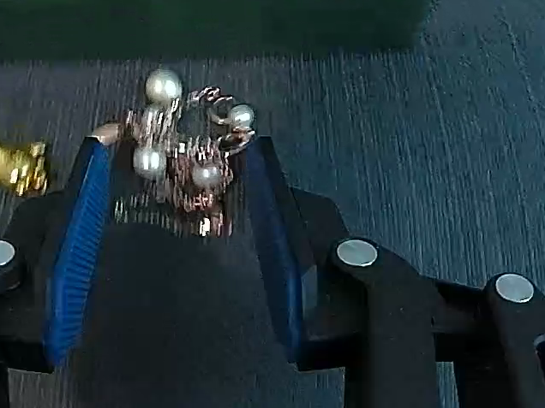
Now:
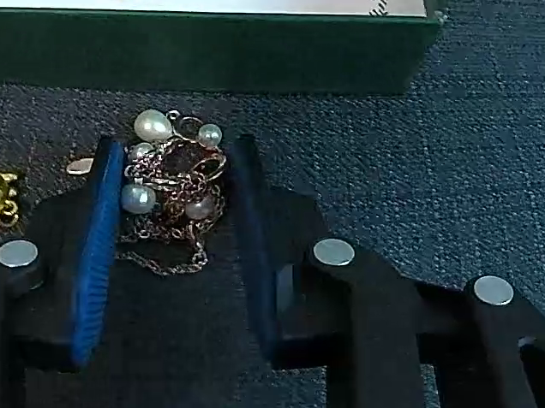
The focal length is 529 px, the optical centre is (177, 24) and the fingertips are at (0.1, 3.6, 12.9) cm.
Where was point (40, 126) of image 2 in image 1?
[65, 97]
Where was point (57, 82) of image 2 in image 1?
[79, 55]
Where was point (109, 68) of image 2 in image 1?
[127, 39]
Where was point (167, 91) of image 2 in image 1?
[183, 56]
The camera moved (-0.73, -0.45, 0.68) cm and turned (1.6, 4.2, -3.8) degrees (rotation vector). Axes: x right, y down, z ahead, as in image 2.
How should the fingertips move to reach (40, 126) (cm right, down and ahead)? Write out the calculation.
In image 1: (65, 97)
Lens distortion: too large to triangulate
Estimated depth ≈ 13.9 cm
Right of the camera ≈ -3.7 cm
Down from the camera ≈ 2.8 cm
Offset = (right, down, depth) − fingertips = (-3.7, 2.8, 13.9) − (0.1, 3.6, 12.9) = (-3.8, -0.8, 1.0) cm
Would the fingertips close on that exact spot? maybe
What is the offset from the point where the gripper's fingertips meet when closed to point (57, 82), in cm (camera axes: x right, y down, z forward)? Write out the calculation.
In image 1: (79, 55)
Lens distortion: small
With the camera's turn undone = (79, 55) rotated by (-1.6, -4.2, 3.8) degrees = (36, 62)
Disparity in x = 36 − 57 = -21 px
Pixels from centre = 36 − 177 = -141 px
Depth = (focal length × move right − pixels from centre × move ahead) / disparity = (529 × (-0.73) − (-141) × 0.68) / (-21) = (-386.17 − (-95.88)) / (-21) = -290.29 / (-21) = 13.8 cm
Right of the camera = (x − centre x) × depth / focal length = (57 − 177) × 13.8 / 529 = -3.1 cm
Down from the camera = (y − centre y) × depth / focal length = (82 − 24) × 13.8 / 529 = 1.5 cm
Offset = (right, down, depth) − fingertips = (-3.1, 1.5, 13.8) − (0.1, 3.6, 12.9) = (-3.2, -2.1, 0.9) cm
Would the fingertips close on that exact spot? maybe
